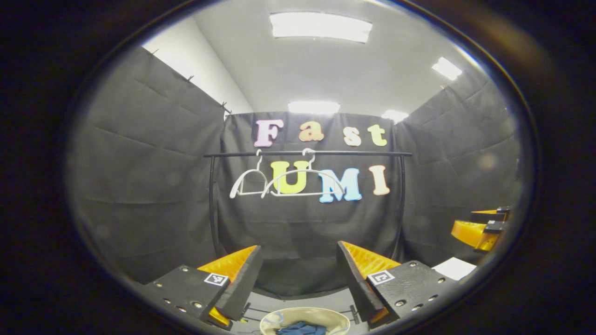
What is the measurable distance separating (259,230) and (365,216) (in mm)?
849

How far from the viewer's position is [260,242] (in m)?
1.040

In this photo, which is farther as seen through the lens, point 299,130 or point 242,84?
point 242,84

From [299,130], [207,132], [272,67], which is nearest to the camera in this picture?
[207,132]

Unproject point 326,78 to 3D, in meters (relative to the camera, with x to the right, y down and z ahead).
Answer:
(0.487, -1.786, 2.099)

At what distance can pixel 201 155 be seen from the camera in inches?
41.43

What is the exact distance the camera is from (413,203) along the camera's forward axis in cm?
96.8

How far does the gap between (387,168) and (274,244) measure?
1.189 meters

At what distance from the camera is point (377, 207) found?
3.411ft

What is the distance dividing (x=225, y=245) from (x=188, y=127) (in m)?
1.176

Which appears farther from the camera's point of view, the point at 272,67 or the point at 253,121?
the point at 272,67

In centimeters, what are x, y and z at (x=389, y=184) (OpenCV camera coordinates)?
(77.9, 14.7, 108.6)

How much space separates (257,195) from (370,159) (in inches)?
40.57

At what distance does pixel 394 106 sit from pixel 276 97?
250.2cm

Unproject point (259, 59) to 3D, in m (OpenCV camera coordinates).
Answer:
(-0.597, -1.938, 1.645)

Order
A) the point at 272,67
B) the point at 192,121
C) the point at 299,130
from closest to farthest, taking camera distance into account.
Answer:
the point at 192,121 < the point at 299,130 < the point at 272,67

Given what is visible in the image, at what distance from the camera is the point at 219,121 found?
1.290m

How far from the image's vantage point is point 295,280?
88.3 centimetres

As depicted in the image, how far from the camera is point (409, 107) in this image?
87.27 inches

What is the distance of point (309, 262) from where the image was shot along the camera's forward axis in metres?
0.940

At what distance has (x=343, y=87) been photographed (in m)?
2.262

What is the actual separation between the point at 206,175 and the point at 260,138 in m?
0.634
